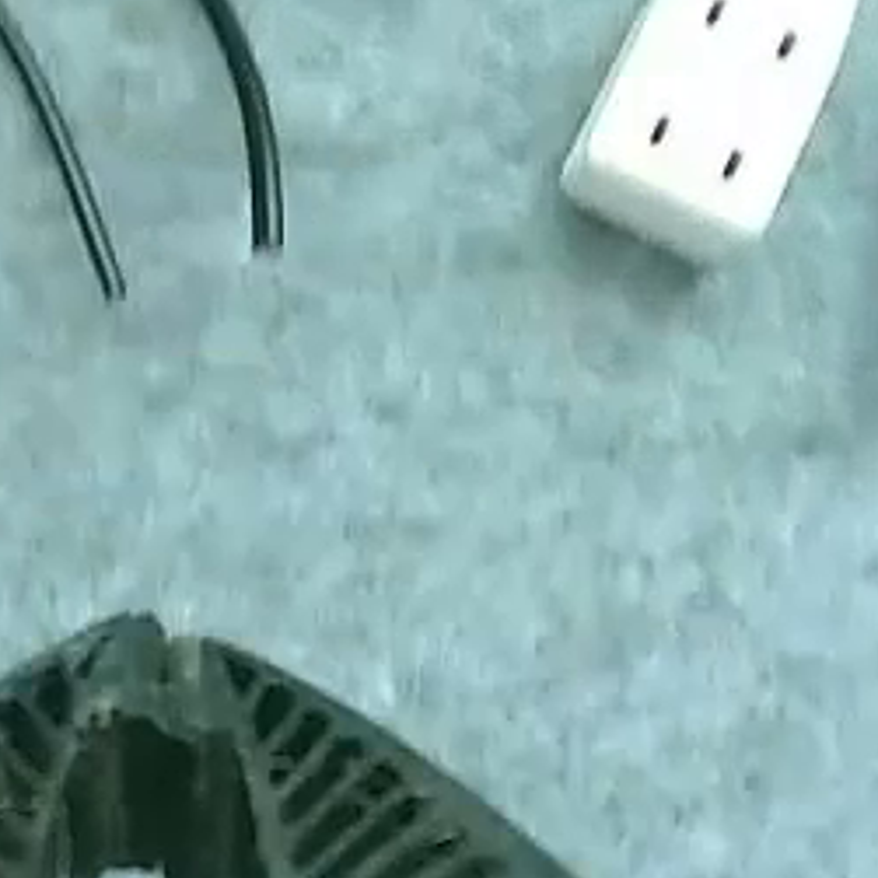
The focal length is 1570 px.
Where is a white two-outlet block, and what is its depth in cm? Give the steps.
Pixel: (725, 68)
Endpoints: (631, 29), (812, 120)
Span in pixels = √((812 − 631)² + (120 − 29)²) = 203 px
Real span ≈ 3.0 cm
Distance from the camera = focal length × real span ÷ span in pixels = 1570 × 3.0 ÷ 203 = 23.2 cm
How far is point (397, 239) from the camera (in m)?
0.250
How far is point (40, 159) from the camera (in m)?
0.252
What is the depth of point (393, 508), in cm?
24.1
